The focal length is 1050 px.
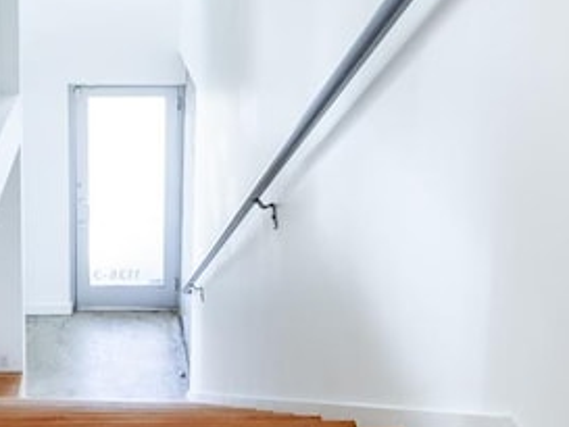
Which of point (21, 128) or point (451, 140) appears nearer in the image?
point (451, 140)

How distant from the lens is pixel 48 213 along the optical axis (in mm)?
8417

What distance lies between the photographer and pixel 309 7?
2.90m

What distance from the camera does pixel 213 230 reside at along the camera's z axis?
5691 mm

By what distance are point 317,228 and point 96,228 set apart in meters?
6.04

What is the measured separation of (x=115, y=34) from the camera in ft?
25.7

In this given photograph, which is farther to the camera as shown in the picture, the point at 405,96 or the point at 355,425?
the point at 355,425

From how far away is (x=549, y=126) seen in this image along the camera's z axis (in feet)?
4.66

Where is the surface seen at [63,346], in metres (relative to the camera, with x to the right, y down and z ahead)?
(-1.76, 1.07, 8.23)

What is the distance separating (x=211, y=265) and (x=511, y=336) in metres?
4.08

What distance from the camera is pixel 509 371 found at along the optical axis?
5.20ft

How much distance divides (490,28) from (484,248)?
0.33 m

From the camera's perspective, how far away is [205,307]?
240 inches

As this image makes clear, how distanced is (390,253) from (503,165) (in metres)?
0.60

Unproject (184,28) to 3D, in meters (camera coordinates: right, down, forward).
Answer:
(-0.70, -1.30, 7.27)

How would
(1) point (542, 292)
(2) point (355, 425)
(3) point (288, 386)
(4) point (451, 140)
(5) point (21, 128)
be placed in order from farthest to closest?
(5) point (21, 128), (3) point (288, 386), (2) point (355, 425), (4) point (451, 140), (1) point (542, 292)

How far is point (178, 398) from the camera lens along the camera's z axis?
24.5 feet

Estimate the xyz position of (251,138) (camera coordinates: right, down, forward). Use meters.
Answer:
(-0.13, -0.29, 4.07)

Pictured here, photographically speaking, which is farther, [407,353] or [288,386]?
[288,386]

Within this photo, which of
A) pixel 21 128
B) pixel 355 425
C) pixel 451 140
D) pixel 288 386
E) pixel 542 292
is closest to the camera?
pixel 542 292

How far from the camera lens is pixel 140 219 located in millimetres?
8796

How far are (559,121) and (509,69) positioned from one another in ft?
0.56

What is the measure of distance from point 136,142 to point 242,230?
419 centimetres
